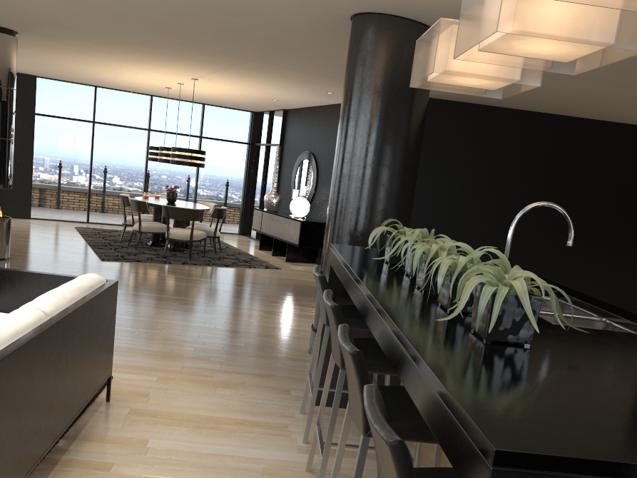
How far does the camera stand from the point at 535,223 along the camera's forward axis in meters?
9.14

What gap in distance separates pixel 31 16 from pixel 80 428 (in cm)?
492

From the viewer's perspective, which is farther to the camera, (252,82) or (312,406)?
(252,82)

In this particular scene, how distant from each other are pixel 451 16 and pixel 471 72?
1.77 meters

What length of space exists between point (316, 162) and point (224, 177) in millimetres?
3365

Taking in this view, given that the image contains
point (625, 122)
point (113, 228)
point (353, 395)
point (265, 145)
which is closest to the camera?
point (353, 395)

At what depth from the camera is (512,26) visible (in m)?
2.28

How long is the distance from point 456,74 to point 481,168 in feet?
19.8

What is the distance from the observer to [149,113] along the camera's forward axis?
13156 mm

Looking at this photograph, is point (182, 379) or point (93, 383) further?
point (182, 379)

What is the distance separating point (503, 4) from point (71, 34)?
631 centimetres

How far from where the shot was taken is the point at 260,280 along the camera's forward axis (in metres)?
8.63

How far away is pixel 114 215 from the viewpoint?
43.1 feet

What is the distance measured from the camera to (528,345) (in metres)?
1.82

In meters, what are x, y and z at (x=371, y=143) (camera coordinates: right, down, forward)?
(0.41, -0.74, 5.00)

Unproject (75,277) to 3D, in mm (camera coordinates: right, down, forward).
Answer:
(-1400, 219, 3580)

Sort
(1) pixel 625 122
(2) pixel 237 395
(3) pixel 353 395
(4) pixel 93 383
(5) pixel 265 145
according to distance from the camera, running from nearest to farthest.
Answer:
(3) pixel 353 395 < (4) pixel 93 383 < (2) pixel 237 395 < (1) pixel 625 122 < (5) pixel 265 145

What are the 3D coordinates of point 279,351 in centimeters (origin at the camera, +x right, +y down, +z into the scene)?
(-33, 95, 526)

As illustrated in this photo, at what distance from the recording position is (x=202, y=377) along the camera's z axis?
4.35 m

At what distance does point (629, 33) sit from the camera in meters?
2.31

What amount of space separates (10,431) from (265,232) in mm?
9577

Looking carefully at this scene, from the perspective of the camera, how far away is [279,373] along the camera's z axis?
4672 mm

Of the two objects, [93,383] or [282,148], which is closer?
[93,383]
